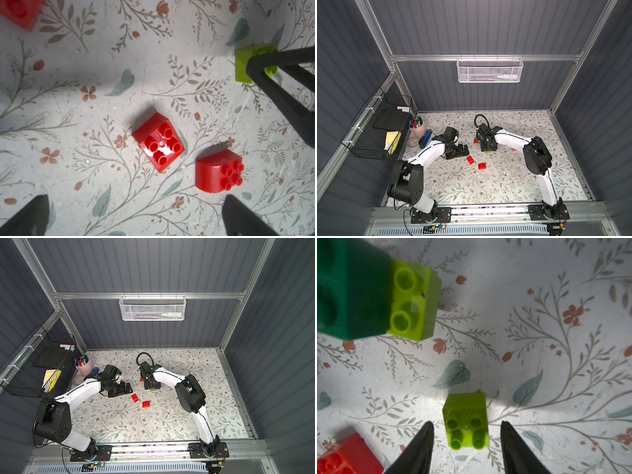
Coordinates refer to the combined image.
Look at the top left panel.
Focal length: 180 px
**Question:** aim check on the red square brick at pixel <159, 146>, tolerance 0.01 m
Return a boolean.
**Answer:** False

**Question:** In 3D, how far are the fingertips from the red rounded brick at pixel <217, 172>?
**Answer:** About 13.0 cm.

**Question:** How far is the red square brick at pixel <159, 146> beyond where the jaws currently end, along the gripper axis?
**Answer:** About 5.4 cm.

